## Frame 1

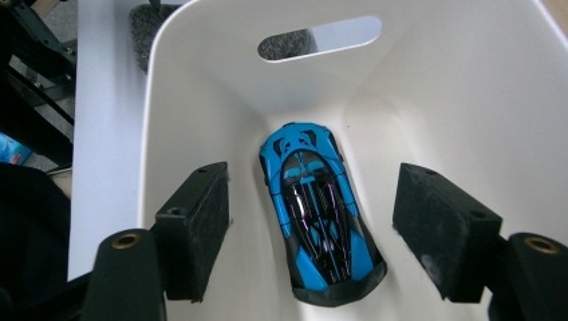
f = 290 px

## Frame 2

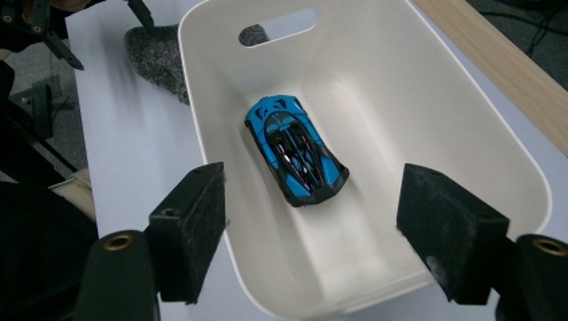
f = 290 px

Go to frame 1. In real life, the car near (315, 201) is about 0.146 m long.
